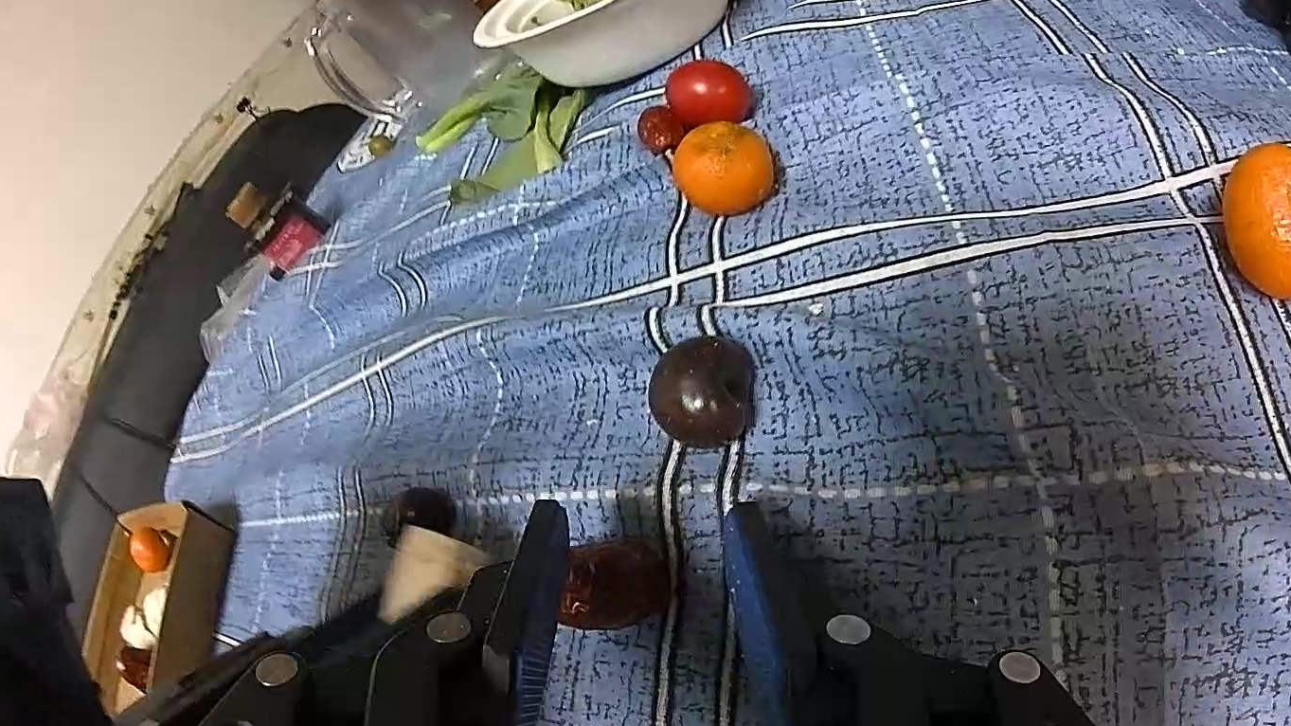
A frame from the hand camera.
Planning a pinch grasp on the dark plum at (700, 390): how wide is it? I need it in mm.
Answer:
~26 millimeters
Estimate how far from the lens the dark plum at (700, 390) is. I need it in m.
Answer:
~0.135 meters
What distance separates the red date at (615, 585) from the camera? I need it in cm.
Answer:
~12.5 centimeters
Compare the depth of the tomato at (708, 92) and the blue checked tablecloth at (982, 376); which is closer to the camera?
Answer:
The blue checked tablecloth
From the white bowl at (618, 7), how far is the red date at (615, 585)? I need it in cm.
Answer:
~22.8 centimeters
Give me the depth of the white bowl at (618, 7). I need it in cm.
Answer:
~22.1 centimeters
